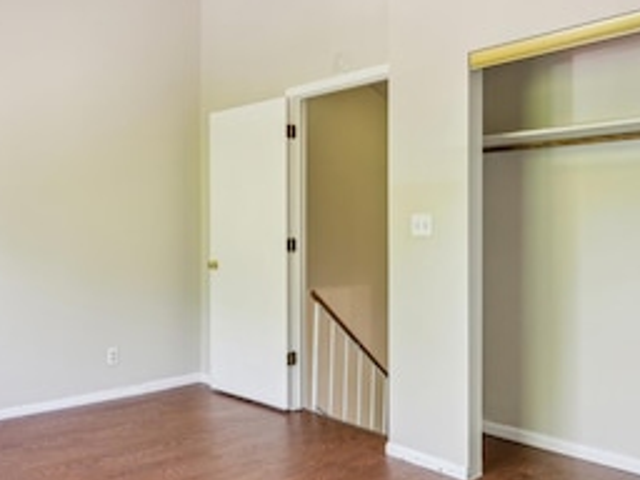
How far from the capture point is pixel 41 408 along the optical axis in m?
3.99

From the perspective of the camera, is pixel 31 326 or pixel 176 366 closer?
pixel 31 326

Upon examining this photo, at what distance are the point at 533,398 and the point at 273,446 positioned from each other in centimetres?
139

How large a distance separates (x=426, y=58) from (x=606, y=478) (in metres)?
2.10

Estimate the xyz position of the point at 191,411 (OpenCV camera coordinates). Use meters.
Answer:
(-0.84, 1.09, 4.15)

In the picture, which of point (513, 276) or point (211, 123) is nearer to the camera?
point (513, 276)

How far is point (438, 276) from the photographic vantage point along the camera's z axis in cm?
326

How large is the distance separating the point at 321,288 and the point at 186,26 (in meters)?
2.14

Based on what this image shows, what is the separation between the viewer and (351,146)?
16.1ft

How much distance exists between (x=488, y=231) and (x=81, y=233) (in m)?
2.50

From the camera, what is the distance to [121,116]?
14.4 feet

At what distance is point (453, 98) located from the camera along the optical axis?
3.16m

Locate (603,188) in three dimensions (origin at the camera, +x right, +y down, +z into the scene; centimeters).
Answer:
(132, -25, 344)

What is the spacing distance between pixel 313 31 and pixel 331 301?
184 centimetres

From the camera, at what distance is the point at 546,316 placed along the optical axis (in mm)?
3640

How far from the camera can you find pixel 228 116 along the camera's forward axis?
4514mm

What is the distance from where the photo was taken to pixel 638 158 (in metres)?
3.33

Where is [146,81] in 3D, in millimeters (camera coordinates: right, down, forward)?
(-1239, -1113, 4530)

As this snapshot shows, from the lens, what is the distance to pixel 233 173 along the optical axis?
450cm

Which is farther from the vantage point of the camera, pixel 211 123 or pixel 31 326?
pixel 211 123

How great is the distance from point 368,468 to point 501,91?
208cm
